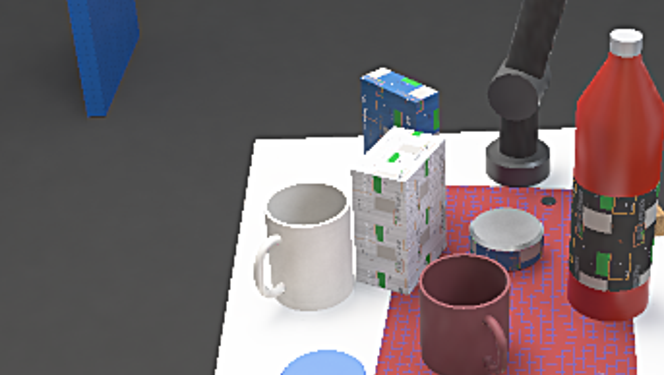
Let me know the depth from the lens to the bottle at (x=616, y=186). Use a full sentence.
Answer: The camera is separated from the bottle at (x=616, y=186) by 3.6ft.
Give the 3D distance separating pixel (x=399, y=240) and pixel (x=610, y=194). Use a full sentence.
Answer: A string stretched from pixel (x=399, y=240) to pixel (x=610, y=194) would measure 0.8ft.
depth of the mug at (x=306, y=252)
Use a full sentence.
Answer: The camera sees the mug at (x=306, y=252) at a depth of 3.9ft.
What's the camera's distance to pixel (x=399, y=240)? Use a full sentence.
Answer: The range from the camera to pixel (x=399, y=240) is 4.0ft.
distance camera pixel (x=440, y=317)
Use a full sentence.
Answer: Relative to the camera, pixel (x=440, y=317) sits at a depth of 3.6ft.
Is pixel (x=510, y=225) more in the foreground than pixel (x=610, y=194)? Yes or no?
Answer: no
